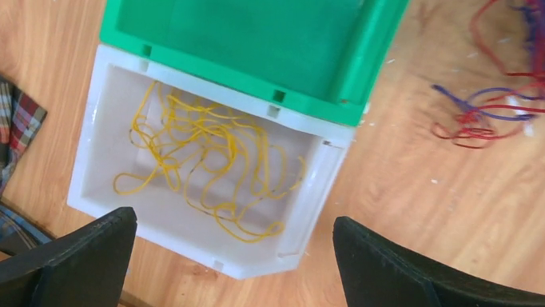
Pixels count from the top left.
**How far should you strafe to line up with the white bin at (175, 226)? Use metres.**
Left 0.045 m.

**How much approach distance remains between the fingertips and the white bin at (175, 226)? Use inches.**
2.2 in.

